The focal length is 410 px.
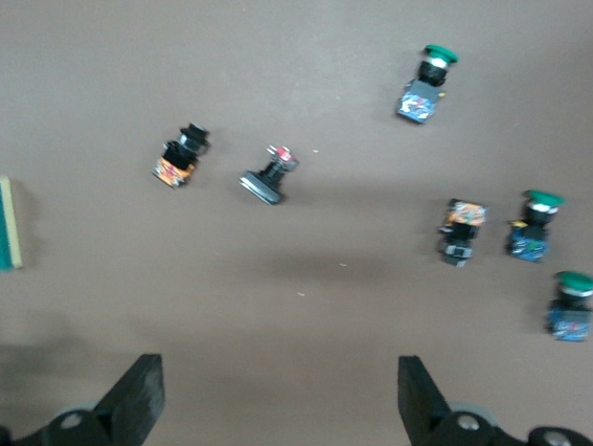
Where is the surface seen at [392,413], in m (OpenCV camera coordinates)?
(0.131, 0.259, 0.547)

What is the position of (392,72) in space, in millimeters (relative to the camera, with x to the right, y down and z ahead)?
(108, -168, 451)

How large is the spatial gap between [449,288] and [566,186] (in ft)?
0.58

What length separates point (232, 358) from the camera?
553mm

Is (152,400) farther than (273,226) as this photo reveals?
No

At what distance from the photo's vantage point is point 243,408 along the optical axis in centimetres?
57.0

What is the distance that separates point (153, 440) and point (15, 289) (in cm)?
29.5

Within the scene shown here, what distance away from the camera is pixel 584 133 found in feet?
1.46

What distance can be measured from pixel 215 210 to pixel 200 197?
0.03m

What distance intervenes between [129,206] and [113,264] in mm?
84

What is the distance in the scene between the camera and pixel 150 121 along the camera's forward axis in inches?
19.29

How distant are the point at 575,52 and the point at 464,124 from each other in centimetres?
13.2

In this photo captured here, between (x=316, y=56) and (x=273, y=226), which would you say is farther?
(x=273, y=226)

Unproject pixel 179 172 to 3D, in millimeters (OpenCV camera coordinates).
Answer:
(-137, -60, 475)

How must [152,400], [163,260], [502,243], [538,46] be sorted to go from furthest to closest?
[163,260] → [502,243] → [538,46] → [152,400]

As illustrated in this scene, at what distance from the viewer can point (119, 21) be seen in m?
0.47

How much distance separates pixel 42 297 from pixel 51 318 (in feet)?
0.11

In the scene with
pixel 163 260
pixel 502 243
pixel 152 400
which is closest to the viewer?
pixel 152 400

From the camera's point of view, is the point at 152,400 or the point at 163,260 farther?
the point at 163,260

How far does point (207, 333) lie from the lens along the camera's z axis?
0.55m

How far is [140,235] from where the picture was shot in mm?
525

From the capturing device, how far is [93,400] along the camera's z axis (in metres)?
0.59

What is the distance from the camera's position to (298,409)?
22.09 inches
